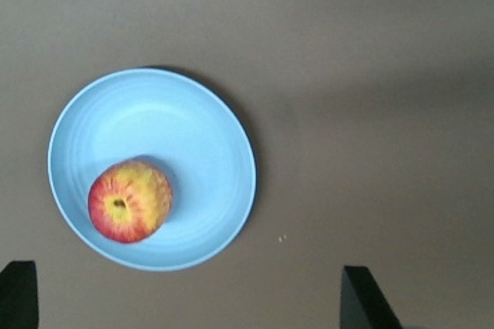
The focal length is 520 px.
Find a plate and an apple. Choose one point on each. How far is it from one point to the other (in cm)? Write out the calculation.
Plate: pixel (155, 115), depth ≈ 49.0 cm
Apple: pixel (131, 193), depth ≈ 44.6 cm
Gap across the image ≈ 6.8 cm
Depth gap = 49.0 − 44.6 = 4.4 cm
Straight-line distance = √(gap across the image² + depth gap²) = √(6.8² + 4.4²) = 8.1 cm
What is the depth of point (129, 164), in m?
0.465
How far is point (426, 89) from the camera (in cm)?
45.8
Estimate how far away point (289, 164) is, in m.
0.489
